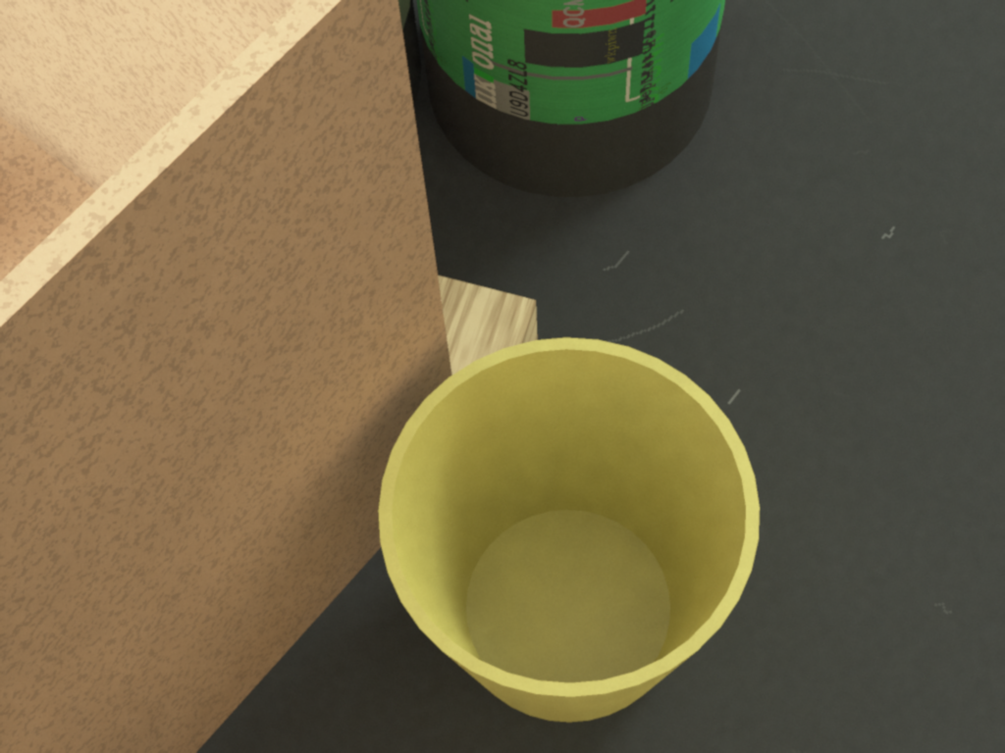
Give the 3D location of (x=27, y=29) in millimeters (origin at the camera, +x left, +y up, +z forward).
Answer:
(120, 88, 438)

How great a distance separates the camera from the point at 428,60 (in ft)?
1.641

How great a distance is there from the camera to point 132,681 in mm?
384

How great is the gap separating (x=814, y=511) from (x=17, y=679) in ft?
0.742

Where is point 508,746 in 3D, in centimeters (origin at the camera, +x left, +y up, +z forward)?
(-0.2, -9.6, 44.7)

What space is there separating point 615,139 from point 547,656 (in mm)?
146

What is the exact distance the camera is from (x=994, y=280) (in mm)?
498

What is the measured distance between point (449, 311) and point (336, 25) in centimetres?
19.1

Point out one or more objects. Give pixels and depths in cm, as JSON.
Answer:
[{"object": "cup", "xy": [568, 523], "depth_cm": 46.8}]

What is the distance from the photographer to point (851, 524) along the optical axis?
1.540 ft

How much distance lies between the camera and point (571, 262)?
0.505 meters

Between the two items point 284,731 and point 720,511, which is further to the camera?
point 284,731

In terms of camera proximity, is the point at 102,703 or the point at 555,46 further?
the point at 555,46

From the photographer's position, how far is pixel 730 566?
15.46 inches

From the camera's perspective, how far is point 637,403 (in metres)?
0.418

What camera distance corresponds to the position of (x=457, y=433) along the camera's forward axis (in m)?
0.417

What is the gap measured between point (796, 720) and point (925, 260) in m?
0.142
